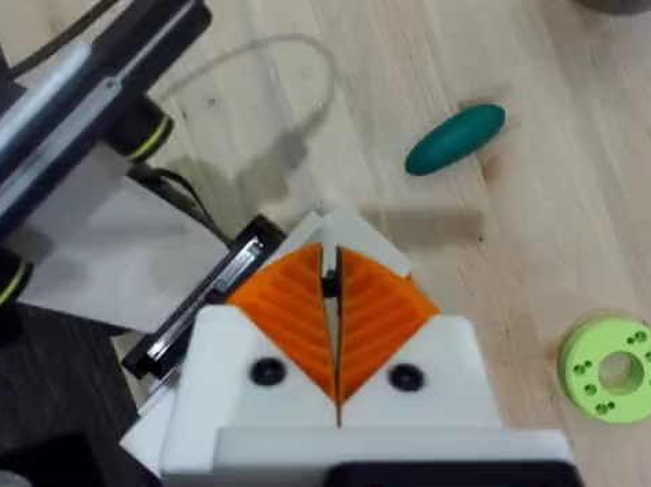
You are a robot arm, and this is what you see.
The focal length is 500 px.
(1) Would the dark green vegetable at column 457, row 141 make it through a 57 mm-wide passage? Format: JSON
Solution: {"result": true}
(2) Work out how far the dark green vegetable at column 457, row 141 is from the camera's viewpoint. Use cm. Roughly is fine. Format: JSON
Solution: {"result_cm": 41}
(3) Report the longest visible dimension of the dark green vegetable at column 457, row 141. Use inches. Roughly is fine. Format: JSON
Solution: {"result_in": 4}
